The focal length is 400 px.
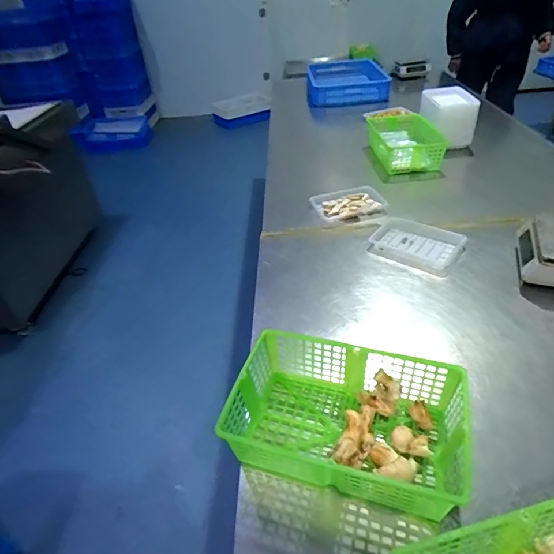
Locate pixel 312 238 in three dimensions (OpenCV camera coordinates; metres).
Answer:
(0.099, -0.107, 1.113)

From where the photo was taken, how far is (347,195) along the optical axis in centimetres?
126.5

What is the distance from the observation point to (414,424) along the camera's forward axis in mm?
650

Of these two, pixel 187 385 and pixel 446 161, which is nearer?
pixel 446 161

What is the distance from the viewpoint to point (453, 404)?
61.6cm

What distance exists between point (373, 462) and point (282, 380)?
0.691 feet

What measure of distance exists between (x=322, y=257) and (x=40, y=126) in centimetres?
153.0

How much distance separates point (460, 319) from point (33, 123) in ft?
6.20

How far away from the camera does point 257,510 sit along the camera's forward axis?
0.58 meters

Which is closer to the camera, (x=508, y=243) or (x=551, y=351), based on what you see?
(x=551, y=351)

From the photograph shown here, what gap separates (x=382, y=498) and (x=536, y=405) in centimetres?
33.0

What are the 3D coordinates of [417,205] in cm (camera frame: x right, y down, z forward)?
(46.3, -23.7, 131.7)

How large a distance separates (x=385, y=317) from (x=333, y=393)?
0.808ft

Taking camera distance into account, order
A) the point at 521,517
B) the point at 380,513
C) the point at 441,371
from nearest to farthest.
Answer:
the point at 521,517 < the point at 380,513 < the point at 441,371

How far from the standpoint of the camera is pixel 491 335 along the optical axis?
0.79 meters

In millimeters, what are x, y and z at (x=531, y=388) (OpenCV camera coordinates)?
(445, 195, 700)

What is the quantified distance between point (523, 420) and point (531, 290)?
0.34 m

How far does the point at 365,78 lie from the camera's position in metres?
2.34

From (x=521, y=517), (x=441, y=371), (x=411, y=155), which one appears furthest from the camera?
(x=411, y=155)

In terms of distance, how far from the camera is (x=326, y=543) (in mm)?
534

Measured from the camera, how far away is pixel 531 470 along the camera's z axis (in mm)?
610

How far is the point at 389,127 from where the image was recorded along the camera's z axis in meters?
1.61

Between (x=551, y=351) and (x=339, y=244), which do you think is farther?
(x=339, y=244)
